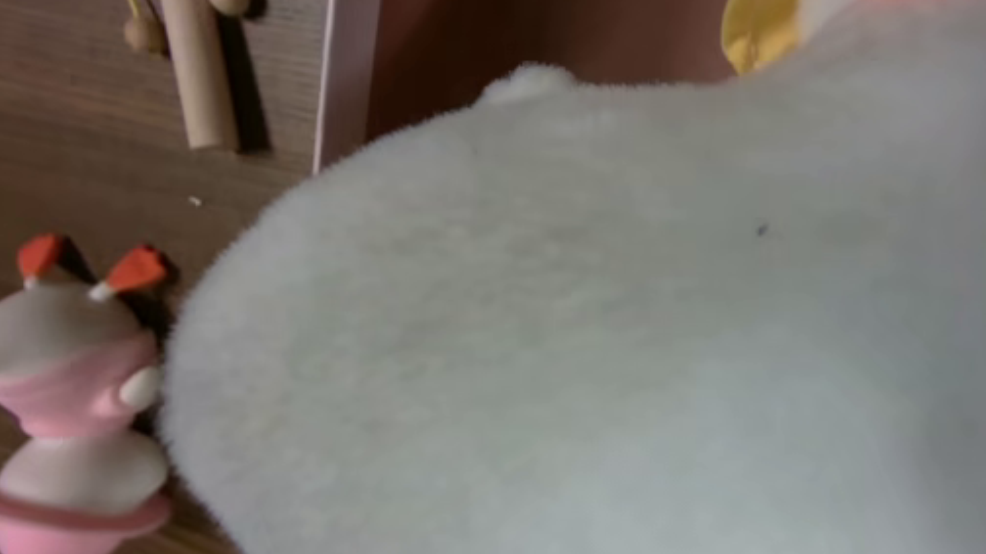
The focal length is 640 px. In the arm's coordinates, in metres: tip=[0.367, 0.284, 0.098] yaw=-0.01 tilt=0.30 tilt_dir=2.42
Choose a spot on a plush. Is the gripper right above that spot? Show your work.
Plush: at (677, 363)
Spot straight below the gripper: (645, 320)
Offset right in the picture ≈ 0.018 m
Offset up in the picture ≈ 0.040 m (measured parallel to the ground, though from here the point appears below the landing spot)
Picture right, in the arm's axes = (cos(yaw), sin(yaw)) = (cos(-0.01), sin(-0.01)) = (1.000, -0.010)
Picture up, in the arm's axes = (-sin(yaw), cos(yaw)) = (0.010, 1.000)
Move = offset right * picture right + offset up * picture up = 0.018 * (1.000, -0.010) + 0.040 * (0.010, 1.000) = (0.018, 0.040) m
New position = tip + move = (0.367, 0.284) + (0.018, 0.040) = (0.385, 0.324) m
Length of the move = sqrt(0.018^2 + 0.040^2) = 0.044 m
Lined up (within 0.02 m)? 0.044 >= 0.02, so no
